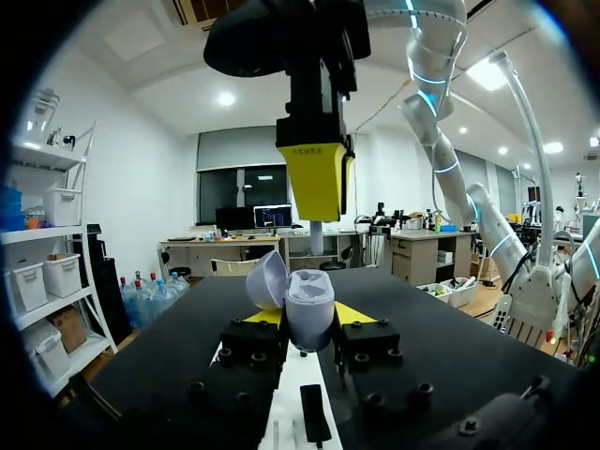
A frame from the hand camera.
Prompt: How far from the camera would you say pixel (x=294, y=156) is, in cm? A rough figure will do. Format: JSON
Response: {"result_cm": 8}

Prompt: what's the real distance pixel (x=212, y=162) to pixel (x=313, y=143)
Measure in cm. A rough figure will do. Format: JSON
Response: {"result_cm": 327}

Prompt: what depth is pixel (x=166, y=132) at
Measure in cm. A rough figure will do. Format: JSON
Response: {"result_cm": 203}

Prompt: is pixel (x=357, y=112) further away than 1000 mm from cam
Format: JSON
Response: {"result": true}

